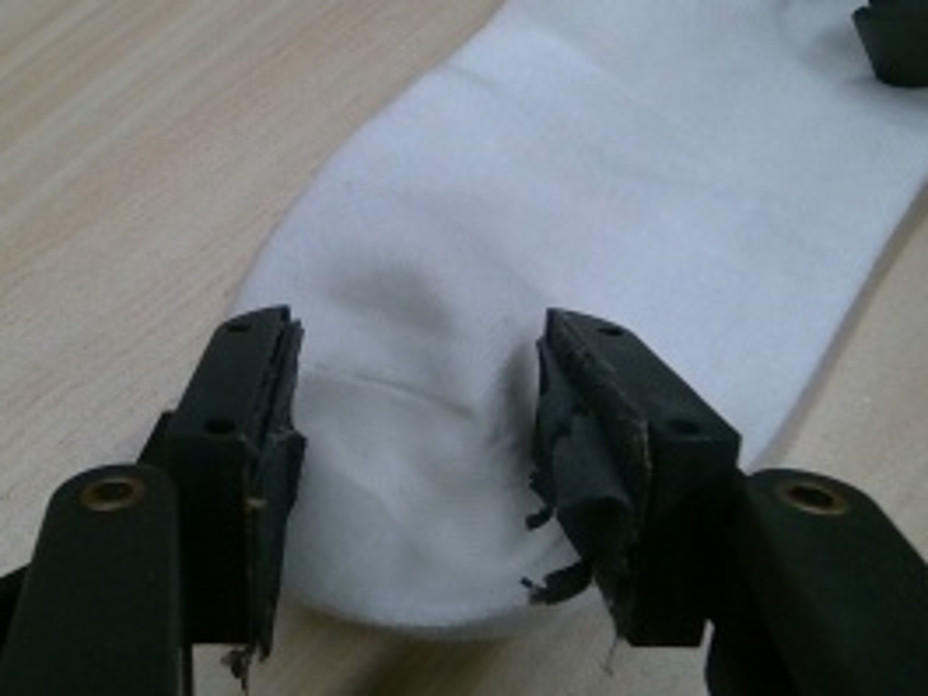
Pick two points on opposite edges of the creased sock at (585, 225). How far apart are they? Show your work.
True span ≈ 8.2 cm
Opposite edges: (415, 88), (800, 397)
Apparent span = √((800 - 415)² + (397 - 88)²) = 494 px
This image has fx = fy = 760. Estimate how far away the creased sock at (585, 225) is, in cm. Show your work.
Depth = focal length · true span / apparent span = 760 · 8.2 / 494 = 12.6 cm
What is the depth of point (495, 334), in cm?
10.4
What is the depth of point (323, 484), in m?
0.09
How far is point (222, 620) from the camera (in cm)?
7.1
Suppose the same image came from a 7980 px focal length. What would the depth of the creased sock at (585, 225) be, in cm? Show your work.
Depth = focal length · true span / apparent span = 7980 · 8.2 / 494 = 132.5 cm
